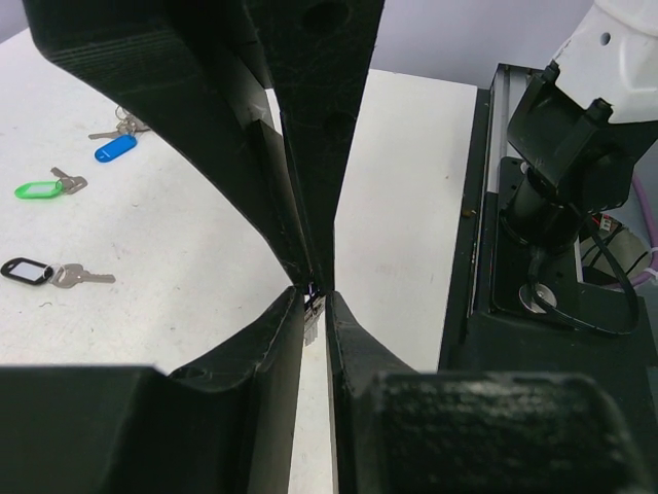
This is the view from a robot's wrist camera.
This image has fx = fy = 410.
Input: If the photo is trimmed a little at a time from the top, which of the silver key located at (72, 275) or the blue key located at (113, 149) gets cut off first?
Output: The blue key
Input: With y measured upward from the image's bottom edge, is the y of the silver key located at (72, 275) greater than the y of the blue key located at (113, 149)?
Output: No
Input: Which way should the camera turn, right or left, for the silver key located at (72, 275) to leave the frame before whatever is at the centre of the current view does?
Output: Right
